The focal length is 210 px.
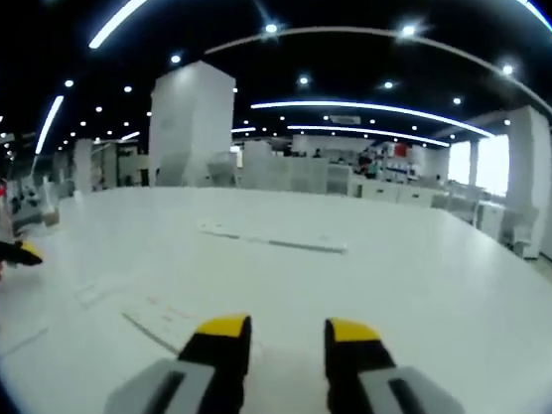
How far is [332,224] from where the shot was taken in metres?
0.421

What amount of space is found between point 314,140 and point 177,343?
559.1 cm

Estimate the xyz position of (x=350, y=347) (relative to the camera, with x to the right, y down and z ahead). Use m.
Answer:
(0.031, 0.059, 0.070)

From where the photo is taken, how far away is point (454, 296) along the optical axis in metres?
0.153

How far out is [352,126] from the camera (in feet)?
16.485

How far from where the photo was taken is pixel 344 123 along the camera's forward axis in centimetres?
505.3

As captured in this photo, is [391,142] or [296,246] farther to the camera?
[391,142]

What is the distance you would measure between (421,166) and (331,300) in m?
6.035

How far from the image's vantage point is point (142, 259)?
0.243 m

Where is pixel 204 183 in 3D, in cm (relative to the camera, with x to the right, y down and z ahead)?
(-99.9, -33.8, 278.2)

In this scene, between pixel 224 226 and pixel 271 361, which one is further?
pixel 224 226

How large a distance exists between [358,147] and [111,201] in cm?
541.3

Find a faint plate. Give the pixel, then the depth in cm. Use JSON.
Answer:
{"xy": [164, 328], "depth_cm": 13.1}

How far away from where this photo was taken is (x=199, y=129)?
260.8 centimetres

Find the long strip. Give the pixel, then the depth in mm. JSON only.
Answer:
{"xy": [274, 241], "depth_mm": 327}

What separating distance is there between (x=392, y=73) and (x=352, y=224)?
3802mm

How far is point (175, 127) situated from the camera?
8.501 feet

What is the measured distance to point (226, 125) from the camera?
3159 mm

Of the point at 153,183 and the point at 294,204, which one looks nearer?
the point at 294,204
